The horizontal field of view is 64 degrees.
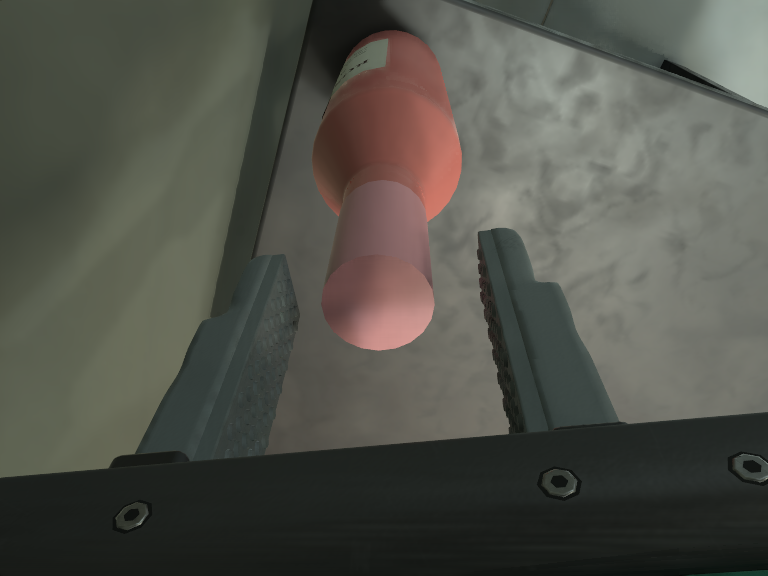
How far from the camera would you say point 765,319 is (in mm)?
433

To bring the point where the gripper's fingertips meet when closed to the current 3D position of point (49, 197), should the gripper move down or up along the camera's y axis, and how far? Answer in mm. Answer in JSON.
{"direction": "up", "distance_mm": 19}

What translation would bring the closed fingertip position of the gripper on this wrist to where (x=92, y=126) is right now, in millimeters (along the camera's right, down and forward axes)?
(-80, -40, 4)

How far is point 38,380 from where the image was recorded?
183mm

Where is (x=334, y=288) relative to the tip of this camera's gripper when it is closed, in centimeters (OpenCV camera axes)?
(-1.2, 0.4, -1.6)

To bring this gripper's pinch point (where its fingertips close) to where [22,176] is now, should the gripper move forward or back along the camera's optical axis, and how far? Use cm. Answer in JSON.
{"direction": "back", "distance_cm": 2.7}

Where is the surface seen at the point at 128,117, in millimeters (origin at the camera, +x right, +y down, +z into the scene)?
(-80, -54, 194)

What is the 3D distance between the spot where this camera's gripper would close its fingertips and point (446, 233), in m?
0.25

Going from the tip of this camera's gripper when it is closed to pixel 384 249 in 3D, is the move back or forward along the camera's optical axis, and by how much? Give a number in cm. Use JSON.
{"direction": "back", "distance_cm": 1.9}

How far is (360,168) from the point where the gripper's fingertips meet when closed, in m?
0.05

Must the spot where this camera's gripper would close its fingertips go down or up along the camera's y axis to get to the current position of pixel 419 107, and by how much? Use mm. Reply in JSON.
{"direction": "up", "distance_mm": 61}

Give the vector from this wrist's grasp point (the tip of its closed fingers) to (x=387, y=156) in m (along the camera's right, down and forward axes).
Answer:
(0.001, -0.039, 0.036)

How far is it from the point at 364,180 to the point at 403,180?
0.01 m

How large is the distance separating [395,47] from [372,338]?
187 millimetres

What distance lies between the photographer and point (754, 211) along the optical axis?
39.2cm

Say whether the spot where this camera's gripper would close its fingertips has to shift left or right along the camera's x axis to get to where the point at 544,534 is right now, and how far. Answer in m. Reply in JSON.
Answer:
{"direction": "right", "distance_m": 0.016}

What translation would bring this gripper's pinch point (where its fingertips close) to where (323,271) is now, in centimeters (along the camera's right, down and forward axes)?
(-4.2, -0.8, 25.7)

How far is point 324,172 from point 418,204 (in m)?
0.05

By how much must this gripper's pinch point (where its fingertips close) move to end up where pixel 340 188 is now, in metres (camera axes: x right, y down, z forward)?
(-0.015, -0.030, 0.043)

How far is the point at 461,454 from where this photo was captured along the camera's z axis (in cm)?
7.5
